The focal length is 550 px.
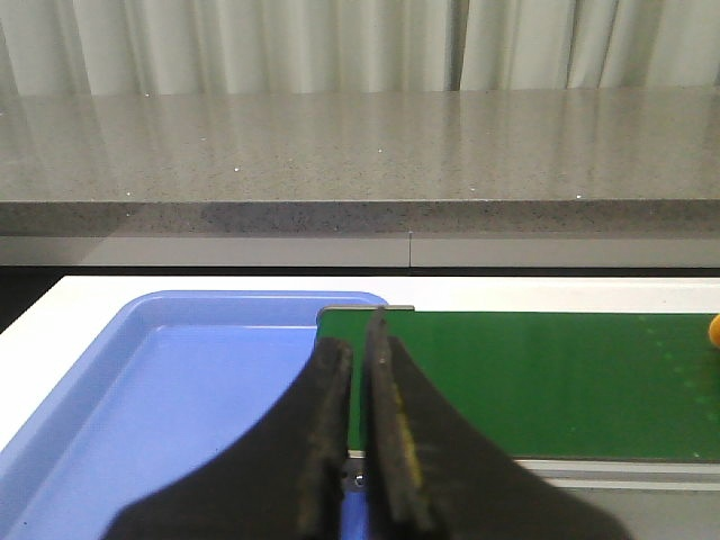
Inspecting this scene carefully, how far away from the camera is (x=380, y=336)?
116mm

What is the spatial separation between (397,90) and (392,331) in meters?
0.852

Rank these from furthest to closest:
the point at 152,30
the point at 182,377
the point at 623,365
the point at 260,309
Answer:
the point at 152,30, the point at 260,309, the point at 182,377, the point at 623,365

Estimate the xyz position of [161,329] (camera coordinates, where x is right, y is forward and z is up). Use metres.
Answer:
(-0.197, 0.547, -0.083)

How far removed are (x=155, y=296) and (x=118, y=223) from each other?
13.2 centimetres

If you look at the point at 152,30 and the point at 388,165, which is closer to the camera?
the point at 388,165

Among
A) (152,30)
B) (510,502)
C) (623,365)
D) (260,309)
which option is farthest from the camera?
(152,30)

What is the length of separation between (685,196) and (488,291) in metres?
0.226

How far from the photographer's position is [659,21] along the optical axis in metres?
1.101

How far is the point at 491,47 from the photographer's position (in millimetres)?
1125

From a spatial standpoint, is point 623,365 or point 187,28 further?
point 187,28

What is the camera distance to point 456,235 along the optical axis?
61.2 centimetres

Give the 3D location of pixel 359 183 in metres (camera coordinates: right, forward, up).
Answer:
(-0.002, 0.647, 0.072)

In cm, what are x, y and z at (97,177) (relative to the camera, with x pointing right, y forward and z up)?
(-32.8, 69.2, 8.4)

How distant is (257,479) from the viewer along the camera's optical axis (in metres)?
0.066

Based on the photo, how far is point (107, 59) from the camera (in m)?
1.134

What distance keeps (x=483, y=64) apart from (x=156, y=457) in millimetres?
984

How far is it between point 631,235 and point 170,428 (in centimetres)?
49.5

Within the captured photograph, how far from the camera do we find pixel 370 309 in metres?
0.449

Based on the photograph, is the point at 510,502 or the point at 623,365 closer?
the point at 510,502

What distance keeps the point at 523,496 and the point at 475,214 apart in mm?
548

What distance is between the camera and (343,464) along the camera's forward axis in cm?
8.9

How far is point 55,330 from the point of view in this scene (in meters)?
0.554
